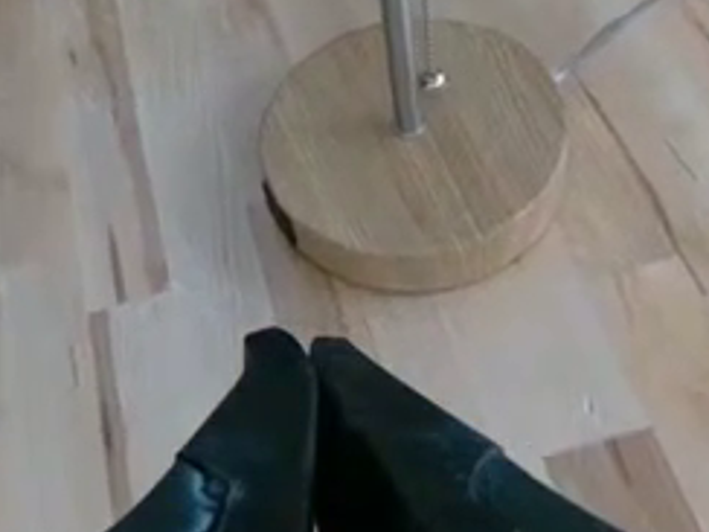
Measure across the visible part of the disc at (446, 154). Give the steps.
True span ≈ 13.3 cm
Endpoints: (266, 170), (564, 144)
Span in pixels = √((564 − 266)² + (170 − 144)²) = 299 px
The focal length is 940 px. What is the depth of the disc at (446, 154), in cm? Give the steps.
Distance from the camera = focal length × true span ÷ span in pixels = 940 × 13.3 ÷ 299 = 41.8 cm
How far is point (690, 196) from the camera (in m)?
0.41
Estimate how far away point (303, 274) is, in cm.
43.9
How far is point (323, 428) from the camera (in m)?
0.09
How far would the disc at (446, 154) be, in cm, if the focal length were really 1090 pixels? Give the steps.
Distance from the camera = focal length × true span ÷ span in pixels = 1090 × 13.3 ÷ 299 = 48.5 cm
